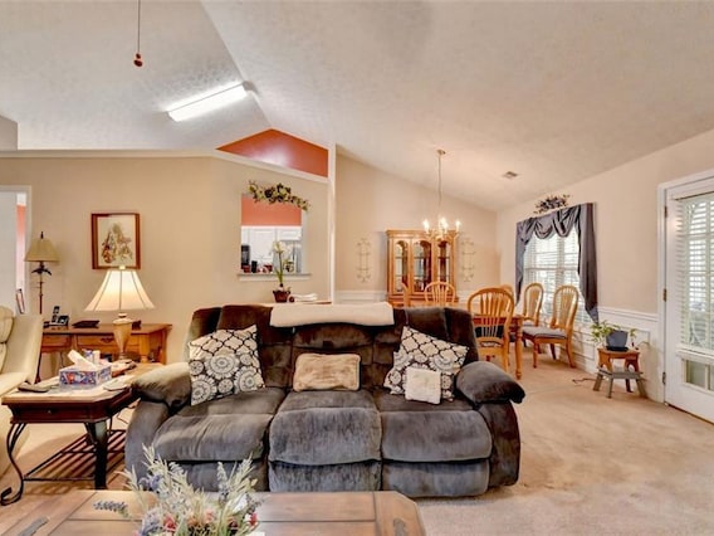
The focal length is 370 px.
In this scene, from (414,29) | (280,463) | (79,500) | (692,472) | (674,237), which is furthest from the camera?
(674,237)

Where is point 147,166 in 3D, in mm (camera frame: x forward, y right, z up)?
(3981, -2242, 1084)

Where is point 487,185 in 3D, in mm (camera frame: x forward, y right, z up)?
(5747, 1990, 1261)

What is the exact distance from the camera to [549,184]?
4.98m

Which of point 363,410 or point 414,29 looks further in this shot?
point 414,29

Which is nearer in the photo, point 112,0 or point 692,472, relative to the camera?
point 692,472

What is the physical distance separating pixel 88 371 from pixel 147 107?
12.4 feet

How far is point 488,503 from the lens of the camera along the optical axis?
6.50 feet

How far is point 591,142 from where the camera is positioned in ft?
12.1

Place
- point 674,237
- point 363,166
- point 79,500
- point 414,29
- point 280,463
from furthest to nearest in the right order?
point 363,166, point 674,237, point 414,29, point 280,463, point 79,500

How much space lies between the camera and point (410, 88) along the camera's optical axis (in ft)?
11.8

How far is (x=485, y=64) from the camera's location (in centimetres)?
291

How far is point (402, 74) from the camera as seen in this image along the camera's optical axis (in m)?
3.39

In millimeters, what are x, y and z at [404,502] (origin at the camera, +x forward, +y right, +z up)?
(1316, 165, -824)

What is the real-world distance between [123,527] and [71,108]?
4.87 metres

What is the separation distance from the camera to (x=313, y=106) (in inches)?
190

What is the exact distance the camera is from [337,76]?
3811mm

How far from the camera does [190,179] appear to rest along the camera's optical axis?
13.2 ft

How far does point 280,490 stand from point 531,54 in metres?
3.20

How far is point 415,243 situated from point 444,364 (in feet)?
13.5

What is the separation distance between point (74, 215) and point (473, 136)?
4400 mm

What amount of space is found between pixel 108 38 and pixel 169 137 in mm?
2236
